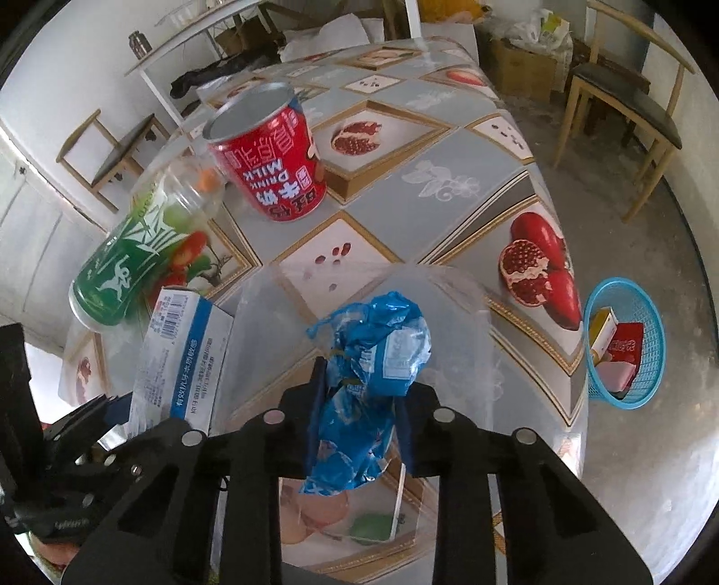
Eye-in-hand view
the spot at pixel (425,486) camera distance - 112 millimetres
viewer distance to the spot at pixel (326,257) - 183 millimetres
measured distance the spot at pixel (406,99) to the spot at pixel (187,150) - 335 millimetres
the spot at pixel (335,509) distance to camera - 117 millimetres
the spot at pixel (146,316) z-depth - 205 millimetres
the spot at pixel (406,99) depth estimate - 254 millimetres
camera depth of the spot at pixel (187,150) - 334 millimetres
the spot at pixel (369,325) z distance from camera - 98 millimetres
